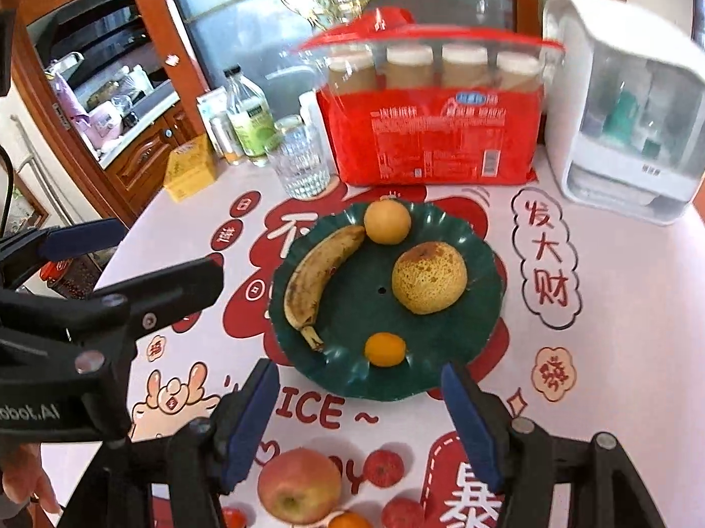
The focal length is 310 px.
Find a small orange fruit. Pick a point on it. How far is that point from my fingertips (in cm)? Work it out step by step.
Where the fingertips would meet: at (362, 367), depth ≈ 12.9 cm
Small orange fruit: at (385, 349), depth ≈ 25.6 cm
Forward = object depth - fingertip depth = 25.6 - 12.9 = 12.7 cm
Right of the fingertips ≈ 2.0 cm
Down from the fingertips ≈ 2.0 cm
Straight-line distance = √(forward² + right² + down²) = √(12.7² + 2.0² + 2.0²) = 13.0 cm
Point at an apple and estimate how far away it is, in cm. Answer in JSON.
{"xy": [298, 483], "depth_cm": 18.0}
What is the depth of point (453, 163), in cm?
36.3
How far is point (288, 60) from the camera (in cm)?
44.1
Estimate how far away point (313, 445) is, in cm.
24.5
